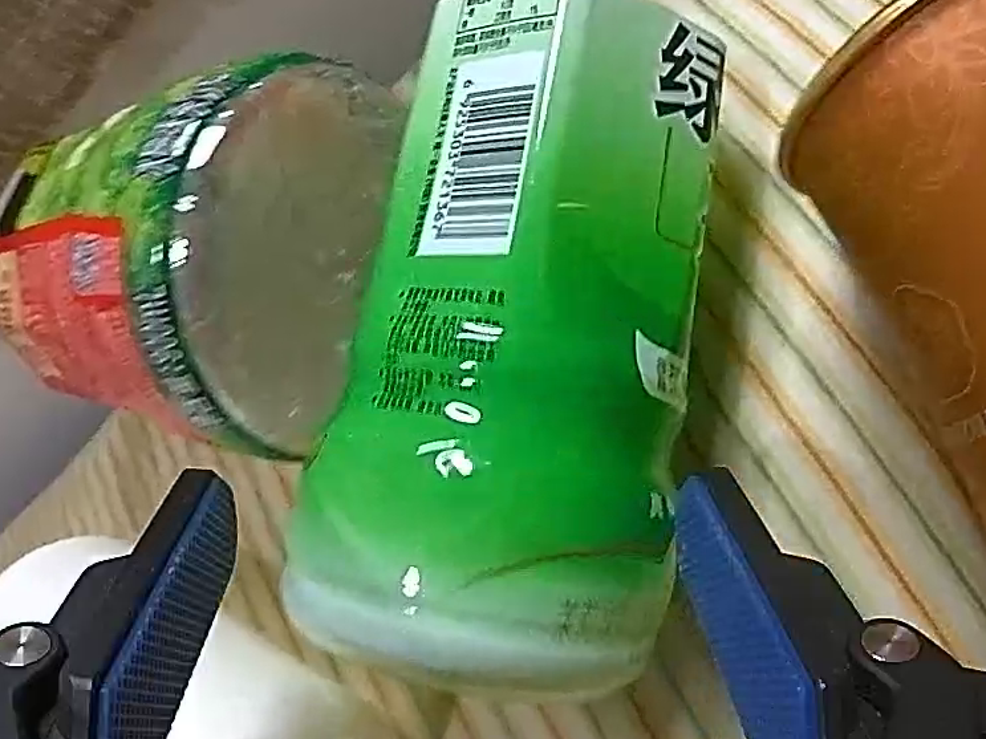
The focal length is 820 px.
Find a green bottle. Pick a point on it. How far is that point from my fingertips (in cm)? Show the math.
Where the fingertips would meet: pixel (464, 494), depth ≈ 12.9 cm
Green bottle: pixel (483, 510), depth ≈ 10.4 cm
Ahead = object depth - fingertip depth = 10.4 - 12.9 = -2.5 cm
Right of the fingertips ≈ 0.2 cm
Down from the fingertips ≈ -0.5 cm
Straight-line distance = √(ahead² + right² + down²) = √((-2.5)² + 0.2² + (-0.5)²) = 2.6 cm
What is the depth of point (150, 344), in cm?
13.5
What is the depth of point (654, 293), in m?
0.122
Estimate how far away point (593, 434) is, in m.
0.109
